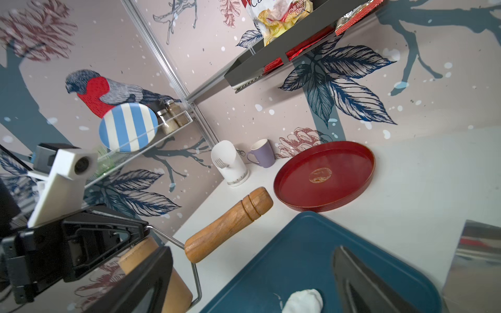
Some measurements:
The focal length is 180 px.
- Answer true or false: in the wrist camera view, the gripper is to the right of the dough seen at (305, 301).
= false
- To bring the dough seen at (305, 301) within the gripper's grasp, should the gripper travel toward the camera image's right side?
= yes
